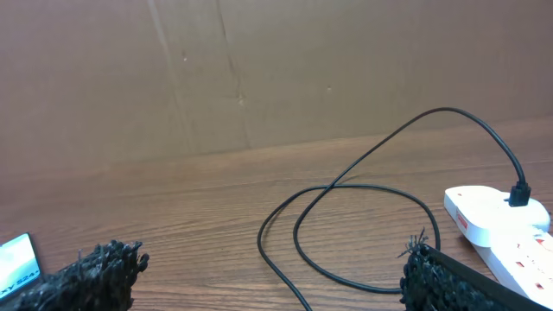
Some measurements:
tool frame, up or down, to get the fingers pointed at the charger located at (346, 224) down
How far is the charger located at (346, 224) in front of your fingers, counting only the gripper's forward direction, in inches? approx. 9.2 inches
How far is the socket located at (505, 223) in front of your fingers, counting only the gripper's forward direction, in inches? approx. 5.4 inches
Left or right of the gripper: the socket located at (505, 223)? right
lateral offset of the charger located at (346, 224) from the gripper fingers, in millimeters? right by 95 millimeters
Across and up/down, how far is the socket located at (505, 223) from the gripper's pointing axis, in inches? right by 8.5 inches; down by 3.7 inches
